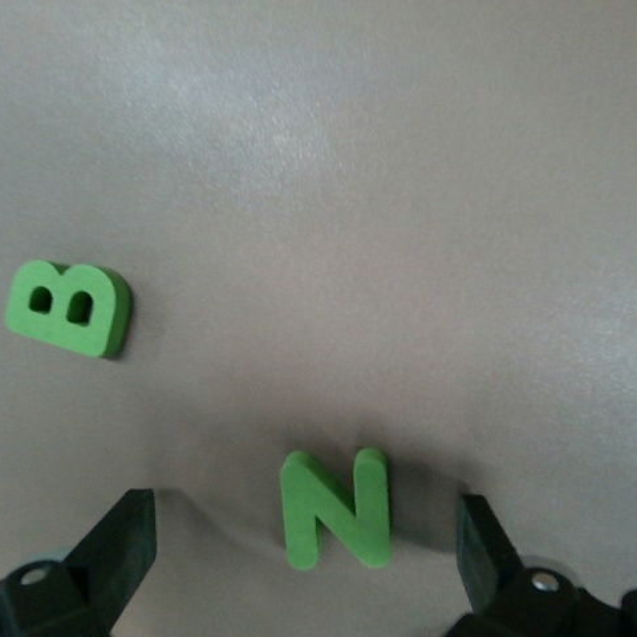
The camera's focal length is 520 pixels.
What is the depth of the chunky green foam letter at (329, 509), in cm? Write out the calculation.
Real size ≈ 2.9 cm
Edge pixels: (285, 512), (388, 506)
Size in the image = √((388 − 285)² + (512 − 506)²) = 103 px
Distance from the camera = focal length × real size / size in the image = 520 × 2.9 / 103 = 14.6 cm
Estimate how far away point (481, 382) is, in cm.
14.4
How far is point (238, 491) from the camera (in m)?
0.152
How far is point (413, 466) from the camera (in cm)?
14.8
